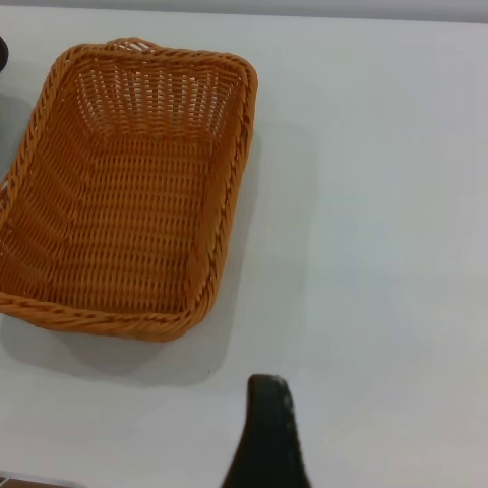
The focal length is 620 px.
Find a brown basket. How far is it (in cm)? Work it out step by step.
Pixel: (103, 238)
Endpoints: (13, 164), (233, 212)
Span in pixels = √((233 - 13)² + (212 - 164)²) = 225 px
Actual span ≈ 18.9 cm
Depth = focal length · actual span / span in pixels = 620 · 18.9 / 225 = 52.1 cm
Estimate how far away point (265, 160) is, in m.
0.601
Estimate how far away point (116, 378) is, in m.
0.494
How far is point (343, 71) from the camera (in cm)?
65.7
